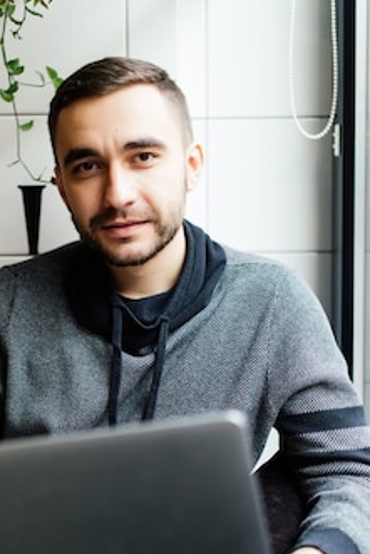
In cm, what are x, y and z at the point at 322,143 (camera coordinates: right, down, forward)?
(27, -26, 180)

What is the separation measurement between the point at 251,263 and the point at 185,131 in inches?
9.4

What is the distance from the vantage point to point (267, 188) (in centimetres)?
180

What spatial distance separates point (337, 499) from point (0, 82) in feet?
3.40

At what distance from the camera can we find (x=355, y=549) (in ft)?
3.56

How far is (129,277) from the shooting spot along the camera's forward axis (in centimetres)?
147

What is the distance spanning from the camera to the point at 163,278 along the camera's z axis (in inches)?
57.9

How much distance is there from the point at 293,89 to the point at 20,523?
4.11ft

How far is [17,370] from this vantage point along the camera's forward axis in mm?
1434

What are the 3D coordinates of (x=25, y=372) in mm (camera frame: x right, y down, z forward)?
(-254, 153, 1433)

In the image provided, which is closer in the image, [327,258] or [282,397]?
[282,397]

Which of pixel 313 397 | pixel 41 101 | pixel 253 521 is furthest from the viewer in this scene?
pixel 41 101

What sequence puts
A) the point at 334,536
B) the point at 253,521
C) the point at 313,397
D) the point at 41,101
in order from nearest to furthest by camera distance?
1. the point at 253,521
2. the point at 334,536
3. the point at 313,397
4. the point at 41,101

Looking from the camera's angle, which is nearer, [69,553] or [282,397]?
[69,553]

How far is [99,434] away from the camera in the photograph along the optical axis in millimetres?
688

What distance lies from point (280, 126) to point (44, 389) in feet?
2.39

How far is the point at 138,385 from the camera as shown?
1384mm

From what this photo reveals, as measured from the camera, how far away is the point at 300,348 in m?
1.36

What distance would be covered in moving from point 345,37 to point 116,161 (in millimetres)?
627

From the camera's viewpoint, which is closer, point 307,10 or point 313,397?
point 313,397

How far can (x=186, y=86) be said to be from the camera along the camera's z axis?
5.85ft

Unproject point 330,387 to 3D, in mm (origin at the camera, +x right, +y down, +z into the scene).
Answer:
(215, 164, 1345)

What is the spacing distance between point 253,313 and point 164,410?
0.20m
